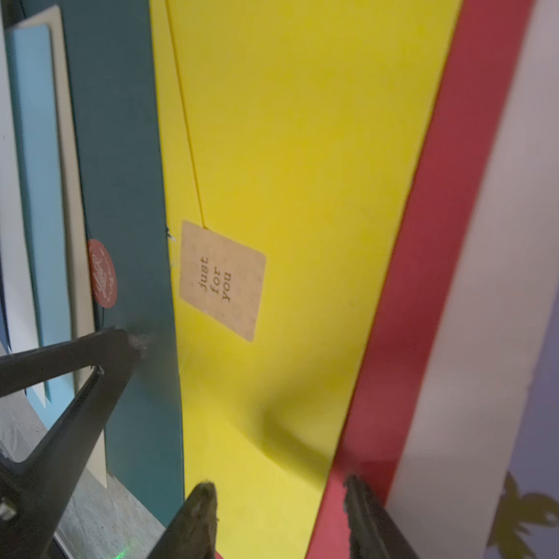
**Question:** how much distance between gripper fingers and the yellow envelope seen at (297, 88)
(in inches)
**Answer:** 4.0 in.

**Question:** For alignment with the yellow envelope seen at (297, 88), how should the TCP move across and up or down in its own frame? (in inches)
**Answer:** Right by 0.1 in, up by 3.8 in.

